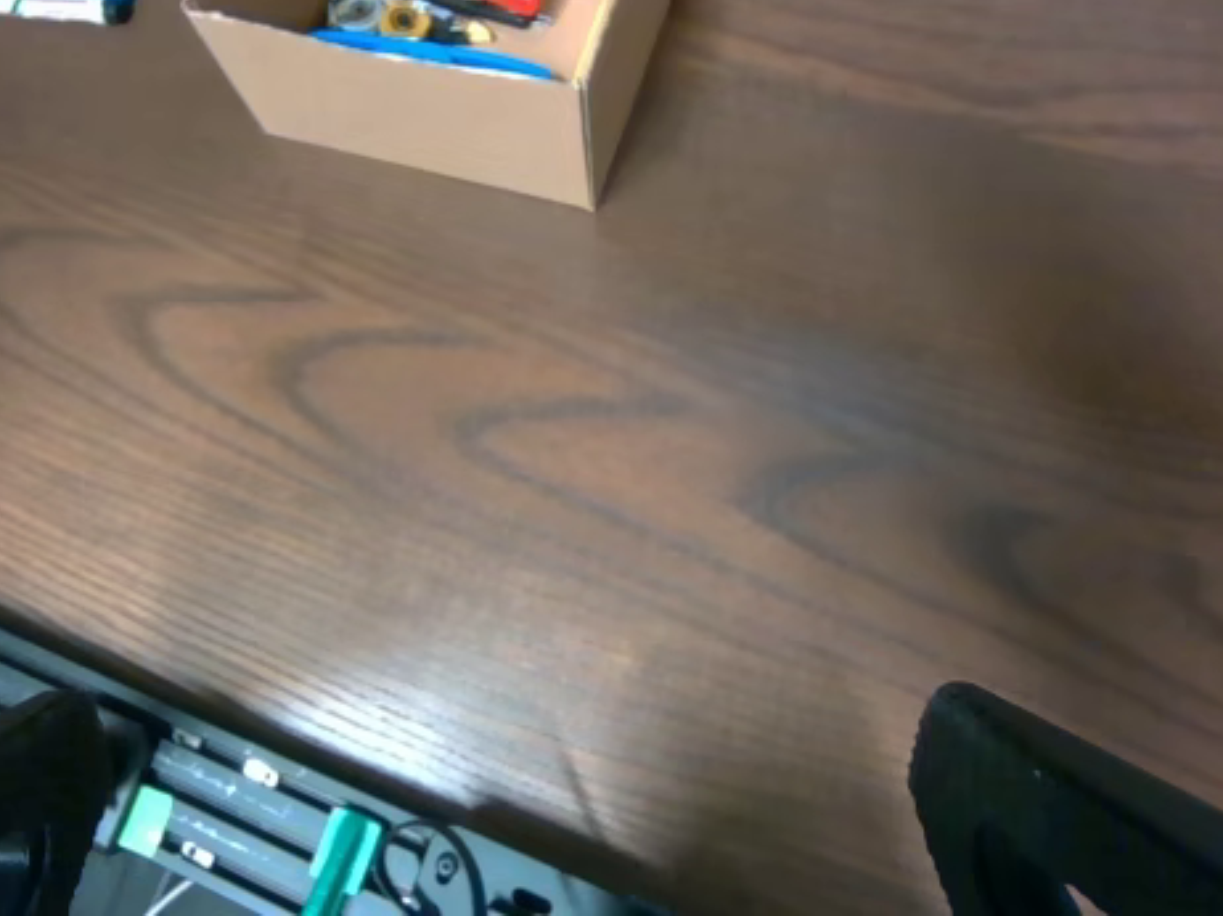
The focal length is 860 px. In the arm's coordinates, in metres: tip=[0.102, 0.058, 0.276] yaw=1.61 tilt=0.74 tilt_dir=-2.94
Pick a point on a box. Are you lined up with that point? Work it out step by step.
Box: at (517, 133)
Going straight down, the gripper lands at: (603, 715)
Offset right in the picture ~ -0.029 m
Offset up in the picture ~ 0.250 m
Picture right, in the arm's axes = (cos(yaw), sin(yaw)) = (cos(1.61), sin(1.61)) = (-0.039, 0.999)
Picture up, in the arm's axes = (-sin(yaw), cos(yaw)) = (-0.999, -0.039)
Move = offset right * picture right + offset up * picture up = -0.029 * (-0.039, 0.999) + 0.250 * (-0.999, -0.039) = (-0.249, -0.039) m
Target = tip + move = (0.102, 0.058) + (-0.249, -0.039) = (-0.147, 0.019) m
Length of the move = sqrt((-0.249)**2 + (-0.039)**2) = 0.252 m
Lined up (within 0.02 m)? 0.252 >= 0.02, so no
